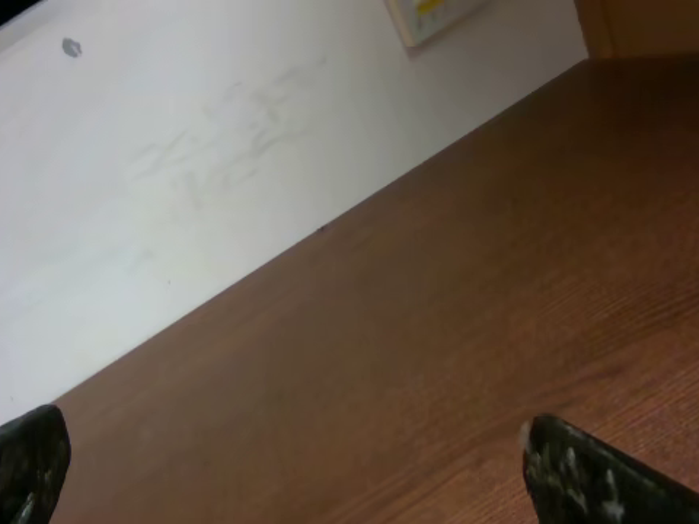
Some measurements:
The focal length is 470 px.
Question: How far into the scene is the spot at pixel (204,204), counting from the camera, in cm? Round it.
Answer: 59 cm.

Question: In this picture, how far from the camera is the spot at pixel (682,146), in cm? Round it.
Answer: 44 cm.

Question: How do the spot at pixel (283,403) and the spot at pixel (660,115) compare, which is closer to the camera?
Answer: The spot at pixel (283,403).

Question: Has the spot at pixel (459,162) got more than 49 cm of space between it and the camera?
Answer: Yes.

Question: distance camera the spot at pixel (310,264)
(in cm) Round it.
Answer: 58 cm.

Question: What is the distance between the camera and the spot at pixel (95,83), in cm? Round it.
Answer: 50 cm.

